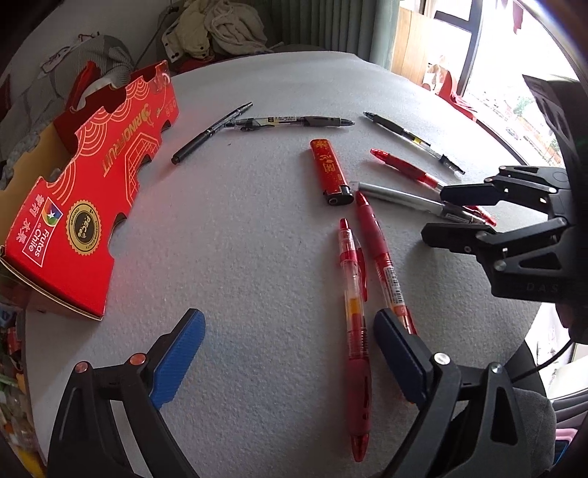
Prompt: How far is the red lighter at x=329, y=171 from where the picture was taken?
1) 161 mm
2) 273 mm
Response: 1) 161 mm

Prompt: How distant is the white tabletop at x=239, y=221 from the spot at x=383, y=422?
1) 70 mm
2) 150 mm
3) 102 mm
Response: 2) 150 mm

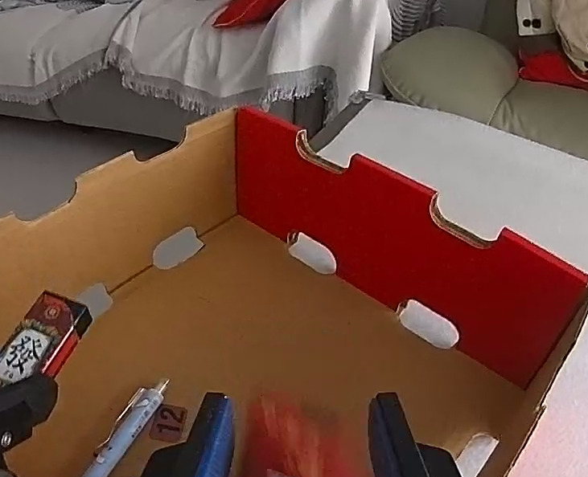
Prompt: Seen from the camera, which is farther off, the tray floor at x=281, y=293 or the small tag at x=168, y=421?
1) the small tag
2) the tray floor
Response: 2) the tray floor

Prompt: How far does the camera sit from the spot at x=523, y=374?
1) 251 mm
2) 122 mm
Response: 1) 251 mm

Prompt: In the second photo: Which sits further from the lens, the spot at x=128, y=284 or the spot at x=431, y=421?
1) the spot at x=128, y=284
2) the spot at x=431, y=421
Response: 1) the spot at x=128, y=284

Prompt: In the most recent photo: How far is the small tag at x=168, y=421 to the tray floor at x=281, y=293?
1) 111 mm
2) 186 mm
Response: 1) 111 mm

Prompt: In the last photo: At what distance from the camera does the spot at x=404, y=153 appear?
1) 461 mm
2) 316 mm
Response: 1) 461 mm

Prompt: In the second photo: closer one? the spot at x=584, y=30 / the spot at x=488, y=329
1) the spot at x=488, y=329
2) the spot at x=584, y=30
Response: 1) the spot at x=488, y=329

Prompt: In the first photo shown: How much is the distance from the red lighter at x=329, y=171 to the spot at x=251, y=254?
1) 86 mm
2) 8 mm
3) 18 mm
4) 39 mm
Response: 1) 86 mm

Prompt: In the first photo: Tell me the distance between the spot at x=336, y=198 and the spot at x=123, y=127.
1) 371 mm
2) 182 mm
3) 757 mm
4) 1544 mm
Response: 2) 182 mm

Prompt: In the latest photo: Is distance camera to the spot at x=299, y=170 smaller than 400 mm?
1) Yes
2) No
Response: 1) Yes

